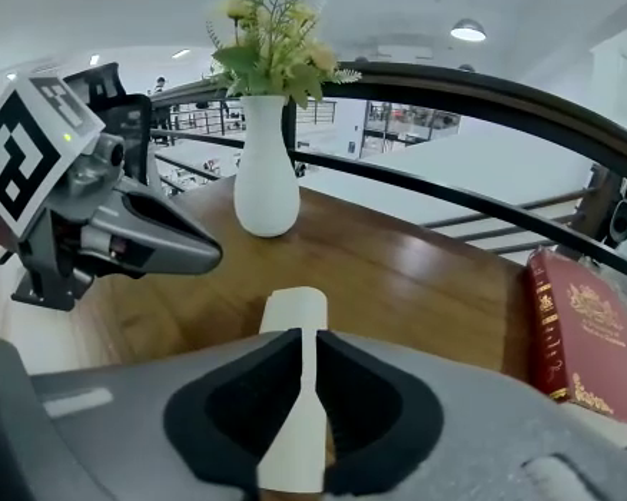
**Does the point at (x=474, y=308) appear closer to the camera than the point at (x=288, y=146) in this picture? True or false?**
True

**How far back from the lens is the point at (x=113, y=276)? Report lengths in cm. No need to be exact.**
24 centimetres

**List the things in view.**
Vase, flowers, red book, wooden table, grippers, black-and-white marker, railings, ceiling light.

**Find the distance between the vase seen at (x=268, y=182) and the camera. Report lengths in cm. No need to be exact.**
28 centimetres

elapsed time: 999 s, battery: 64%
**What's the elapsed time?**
The elapsed time is 999 s.

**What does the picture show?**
A gripper's dark fingers are over a pale object on a wooden table, with a vase of flowers, a red book and another gripper nearby.

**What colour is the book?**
The book is dark red with gold decoration.

**Estimate how far from the lens the point at (x=215, y=67) is. Report lengths in cm. No need to be exact.**
21 centimetres

